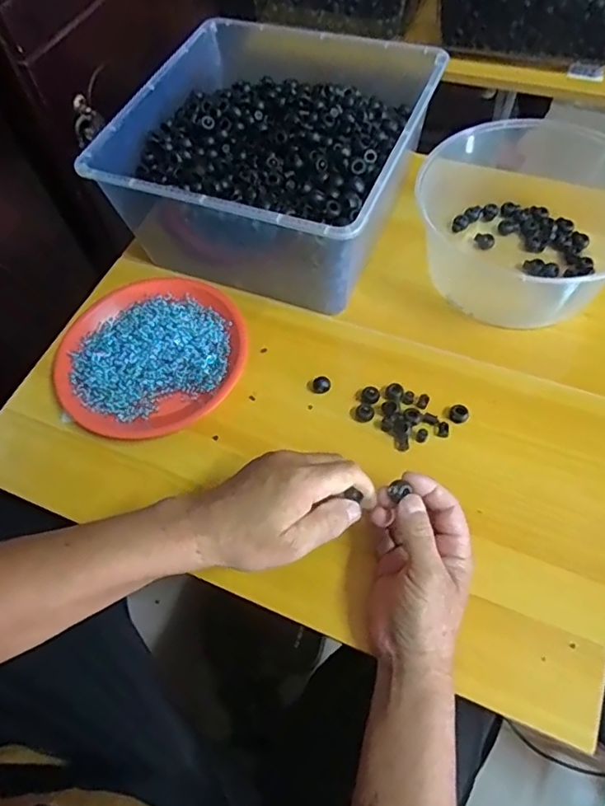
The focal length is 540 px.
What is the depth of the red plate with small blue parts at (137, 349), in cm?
56.2
